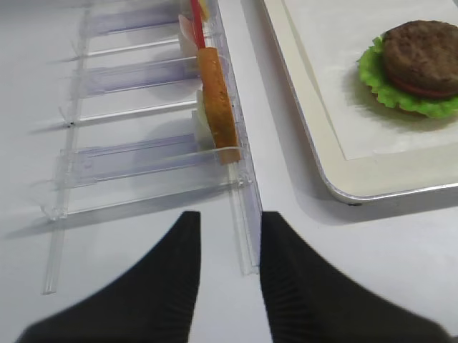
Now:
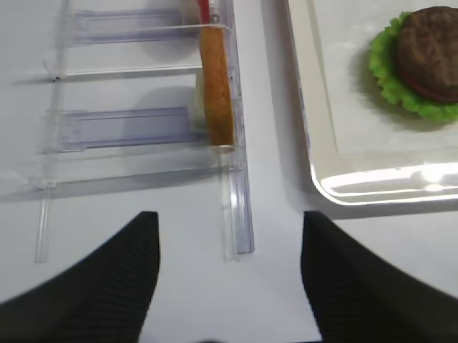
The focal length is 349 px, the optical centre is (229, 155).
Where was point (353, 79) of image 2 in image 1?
[349, 94]
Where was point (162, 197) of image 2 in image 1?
[173, 217]
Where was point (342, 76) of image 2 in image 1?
[337, 93]
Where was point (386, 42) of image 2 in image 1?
[372, 58]
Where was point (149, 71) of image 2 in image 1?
[157, 108]
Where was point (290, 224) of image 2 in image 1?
[307, 231]
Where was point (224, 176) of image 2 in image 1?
[234, 192]
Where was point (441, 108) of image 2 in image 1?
[438, 104]
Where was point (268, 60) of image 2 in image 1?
[266, 88]
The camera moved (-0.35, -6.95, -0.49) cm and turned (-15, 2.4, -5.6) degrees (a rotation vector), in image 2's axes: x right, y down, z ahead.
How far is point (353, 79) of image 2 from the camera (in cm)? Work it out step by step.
In image 1: (349, 94)
Lens distortion: small
Without the rotation = (349, 94) rotated by (15, -2.4, 5.6) degrees = (352, 7)
Parallax in y = 7 − 79 = -72 px
Pixels from centre = 7 − 155 = -148 px
Depth = (focal length × move down − pixels from centre × move ahead) ÷ parallax = (349 × (-6.95) − (-148) × (-0.49)) ÷ (-72) = (-2425.55 − 72.52) ÷ (-72) = -2498.07 ÷ (-72) = 34.7 cm
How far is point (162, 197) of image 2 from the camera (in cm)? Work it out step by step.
In image 1: (173, 217)
Lens distortion: small
Without the rotation = (173, 217) rotated by (15, -2.4, 5.6) degrees = (157, 119)
Parallax in y = 119 − 197 = -78 px
Pixels from centre = 119 − 155 = -36 px
Depth = (focal length × move down − pixels from centre × move ahead) ÷ parallax = (349 × (-6.95) − (-36) × (-0.49)) ÷ (-78) = (-2425.55 − 17.64) ÷ (-78) = -2443.19 ÷ (-78) = 31.3 cm
